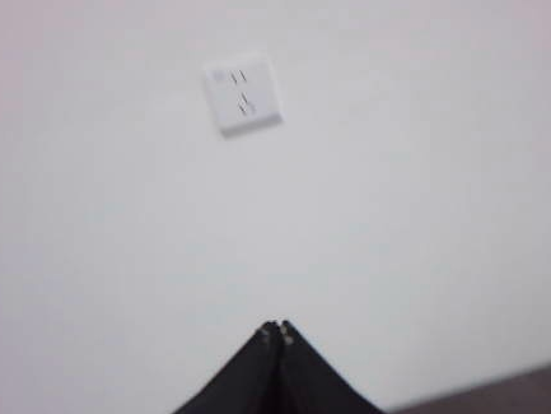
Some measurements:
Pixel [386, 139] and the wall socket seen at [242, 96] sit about 221 mm from each other.
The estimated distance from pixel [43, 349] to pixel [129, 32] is 469 mm.
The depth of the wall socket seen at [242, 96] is 836 mm.
